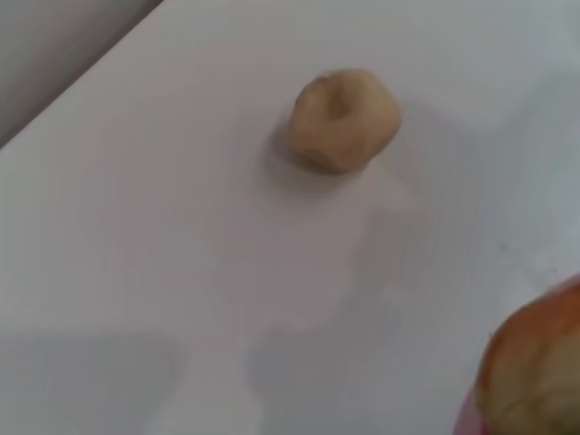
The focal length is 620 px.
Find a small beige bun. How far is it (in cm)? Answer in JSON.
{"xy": [344, 121], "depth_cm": 32.7}
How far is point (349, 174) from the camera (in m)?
0.358
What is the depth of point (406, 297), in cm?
32.1
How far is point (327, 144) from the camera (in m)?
0.329
